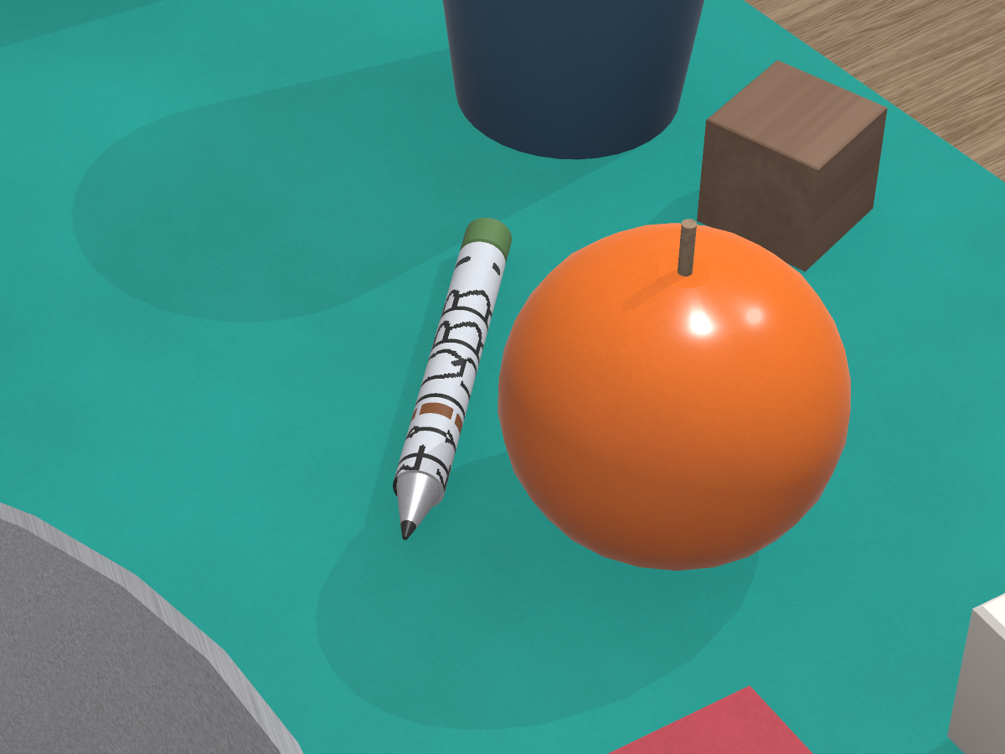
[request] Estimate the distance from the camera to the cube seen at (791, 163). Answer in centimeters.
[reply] 53.9 centimeters
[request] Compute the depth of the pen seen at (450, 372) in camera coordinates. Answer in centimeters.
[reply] 51.4 centimeters
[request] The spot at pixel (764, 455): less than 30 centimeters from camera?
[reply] no
